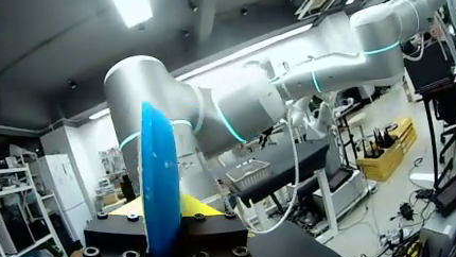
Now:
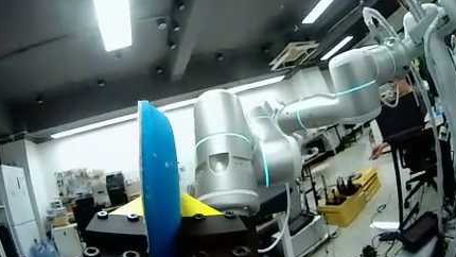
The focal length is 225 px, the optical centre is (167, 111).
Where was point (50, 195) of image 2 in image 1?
[97, 175]
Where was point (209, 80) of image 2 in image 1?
[238, 36]
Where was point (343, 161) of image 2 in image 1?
[379, 110]
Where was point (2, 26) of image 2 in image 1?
[19, 25]
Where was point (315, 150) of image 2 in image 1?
[350, 100]
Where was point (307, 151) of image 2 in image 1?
[342, 102]
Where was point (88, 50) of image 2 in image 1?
[110, 29]
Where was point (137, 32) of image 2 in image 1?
[155, 1]
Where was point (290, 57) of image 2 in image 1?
[314, 5]
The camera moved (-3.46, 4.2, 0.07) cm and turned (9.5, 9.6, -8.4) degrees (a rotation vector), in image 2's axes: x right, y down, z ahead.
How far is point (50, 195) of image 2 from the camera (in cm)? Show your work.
Match in image 1: (97, 175)
Lens distortion: too large to triangulate
Depth by eye ≈ 424.3 cm
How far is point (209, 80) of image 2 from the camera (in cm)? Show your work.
Match in image 1: (238, 36)
Lens distortion: too large to triangulate
Depth by eye ≈ 485.7 cm
